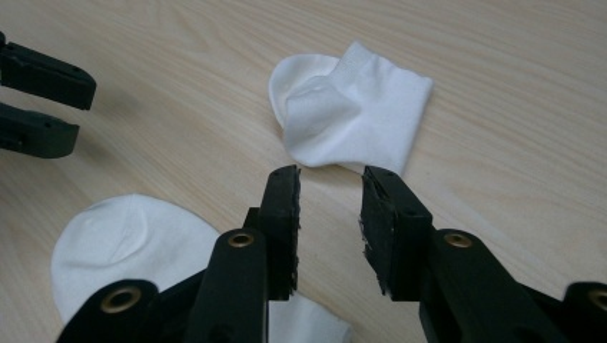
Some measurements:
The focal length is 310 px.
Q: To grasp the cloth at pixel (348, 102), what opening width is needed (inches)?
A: 4 in.
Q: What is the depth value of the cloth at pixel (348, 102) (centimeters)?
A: 19 cm.
